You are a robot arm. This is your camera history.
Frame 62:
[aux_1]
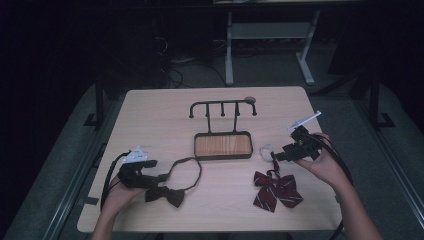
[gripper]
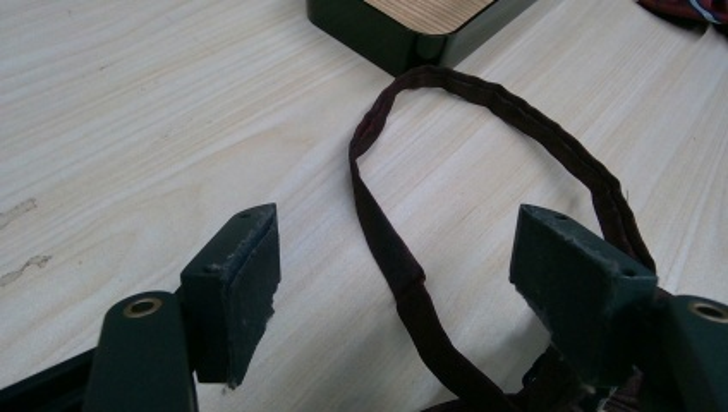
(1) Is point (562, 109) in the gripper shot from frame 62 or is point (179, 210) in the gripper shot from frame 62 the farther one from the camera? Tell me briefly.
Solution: My answer is point (562, 109) in the gripper shot from frame 62.
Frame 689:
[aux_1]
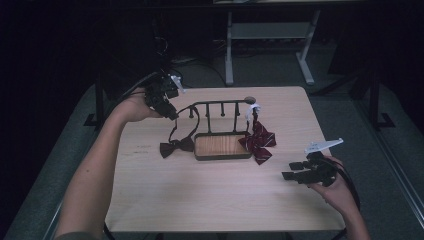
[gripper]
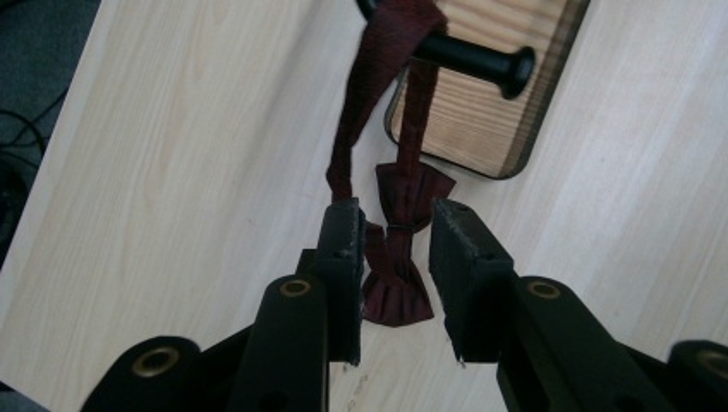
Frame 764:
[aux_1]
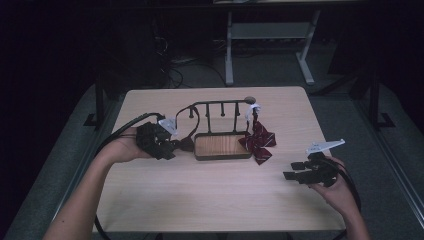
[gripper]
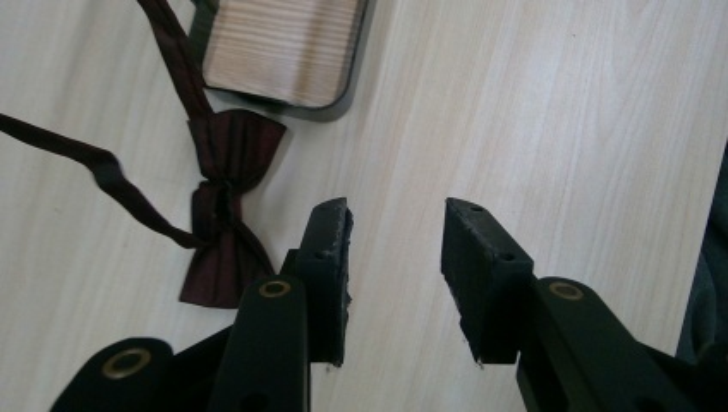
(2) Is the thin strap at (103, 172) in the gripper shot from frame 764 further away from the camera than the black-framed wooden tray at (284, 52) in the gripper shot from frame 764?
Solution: No.
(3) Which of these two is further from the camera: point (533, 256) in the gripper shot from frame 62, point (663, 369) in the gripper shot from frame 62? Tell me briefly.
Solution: point (533, 256) in the gripper shot from frame 62
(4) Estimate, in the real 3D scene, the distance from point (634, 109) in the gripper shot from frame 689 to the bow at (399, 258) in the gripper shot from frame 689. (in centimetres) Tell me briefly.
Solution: Around 19.6 cm, point to point.
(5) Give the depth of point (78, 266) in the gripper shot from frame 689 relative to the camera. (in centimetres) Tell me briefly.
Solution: Roughly 33.0 cm from the viewpoint.
